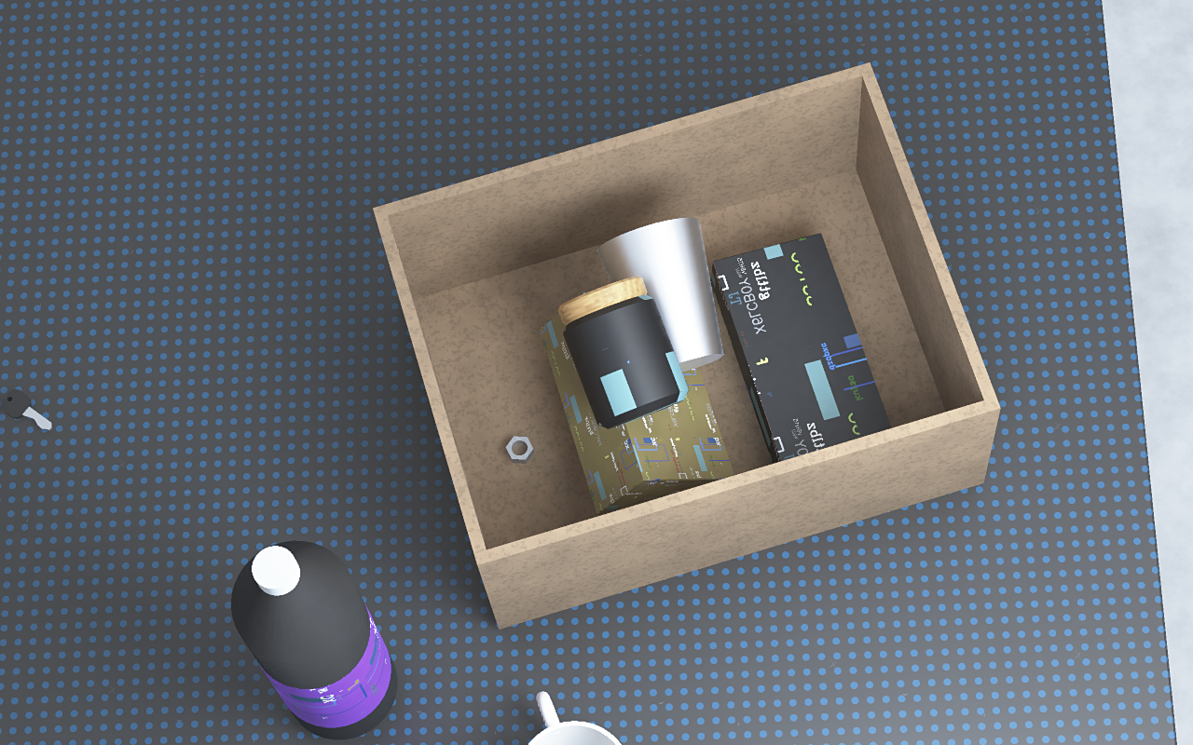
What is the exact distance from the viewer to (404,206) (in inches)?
82.02

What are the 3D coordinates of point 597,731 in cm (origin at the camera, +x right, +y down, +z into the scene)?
(0.1, 26.6, 201.7)

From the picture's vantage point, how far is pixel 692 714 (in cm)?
209.9

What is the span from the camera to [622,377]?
79.02 inches

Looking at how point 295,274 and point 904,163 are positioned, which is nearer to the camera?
point 904,163

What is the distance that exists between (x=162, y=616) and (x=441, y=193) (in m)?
0.406

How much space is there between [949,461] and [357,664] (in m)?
0.477

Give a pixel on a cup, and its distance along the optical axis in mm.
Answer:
[672,283], 2073 mm

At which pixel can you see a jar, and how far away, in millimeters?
(622, 352), 2007 millimeters

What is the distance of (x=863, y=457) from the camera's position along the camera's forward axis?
200.8 cm

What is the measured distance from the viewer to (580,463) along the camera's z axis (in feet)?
7.140

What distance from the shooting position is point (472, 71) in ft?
7.590

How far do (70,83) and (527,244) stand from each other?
44.0 centimetres

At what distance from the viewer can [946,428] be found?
2.002 m

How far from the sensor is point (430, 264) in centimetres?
218.5

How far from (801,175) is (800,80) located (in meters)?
0.101

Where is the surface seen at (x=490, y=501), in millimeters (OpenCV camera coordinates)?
(-84, 103, 2169)

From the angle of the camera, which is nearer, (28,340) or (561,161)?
(561,161)
